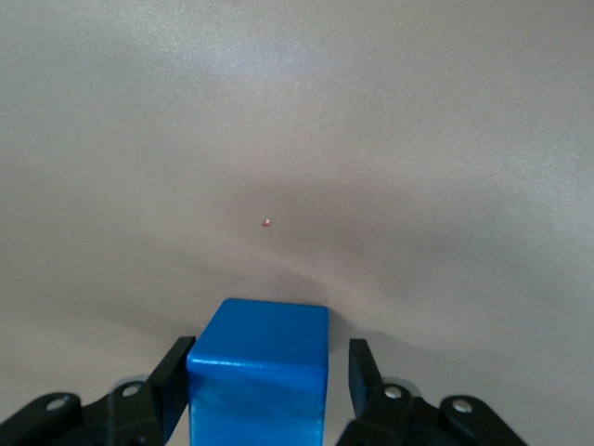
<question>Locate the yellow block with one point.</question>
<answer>No yellow block in this image</answer>
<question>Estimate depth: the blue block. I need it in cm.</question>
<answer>Approximately 12.2cm</answer>
